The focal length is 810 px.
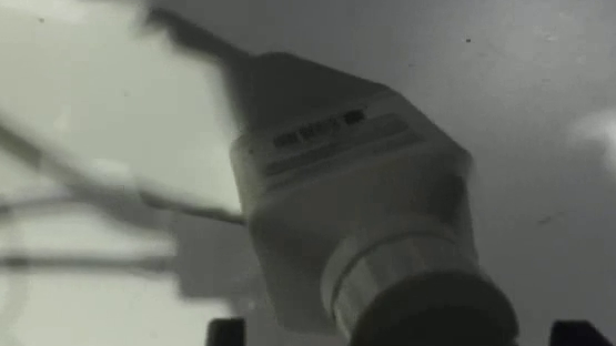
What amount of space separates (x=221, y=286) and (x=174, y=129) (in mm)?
57

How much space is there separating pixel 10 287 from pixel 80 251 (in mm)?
27

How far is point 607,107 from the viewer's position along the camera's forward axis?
0.870 feet

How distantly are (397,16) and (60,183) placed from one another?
113 mm

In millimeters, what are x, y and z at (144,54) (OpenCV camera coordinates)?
(-47, -34, 238)

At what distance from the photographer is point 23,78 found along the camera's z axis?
235 millimetres

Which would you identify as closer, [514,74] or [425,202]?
[425,202]

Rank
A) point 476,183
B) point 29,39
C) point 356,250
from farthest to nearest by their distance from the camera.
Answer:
1. point 476,183
2. point 29,39
3. point 356,250

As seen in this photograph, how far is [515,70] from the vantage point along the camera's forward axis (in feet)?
0.841

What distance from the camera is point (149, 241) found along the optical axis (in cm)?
25.8

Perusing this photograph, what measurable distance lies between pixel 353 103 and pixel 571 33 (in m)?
0.069

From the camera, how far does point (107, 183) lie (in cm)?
24.9

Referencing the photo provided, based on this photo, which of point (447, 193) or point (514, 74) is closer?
point (447, 193)

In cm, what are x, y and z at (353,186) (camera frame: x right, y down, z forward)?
(1.0, 0.3, 18.9)

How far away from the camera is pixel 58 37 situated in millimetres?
232

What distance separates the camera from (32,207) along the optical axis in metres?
0.249

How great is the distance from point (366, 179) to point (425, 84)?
2.87 inches

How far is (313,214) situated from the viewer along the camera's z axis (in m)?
0.189

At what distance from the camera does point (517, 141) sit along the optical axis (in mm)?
265

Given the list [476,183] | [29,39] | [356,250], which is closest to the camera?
[356,250]

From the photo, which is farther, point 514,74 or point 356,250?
point 514,74

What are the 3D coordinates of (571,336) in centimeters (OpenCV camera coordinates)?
(5.0, 3.1, 15.6)

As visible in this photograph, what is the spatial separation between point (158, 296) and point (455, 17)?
0.128 m
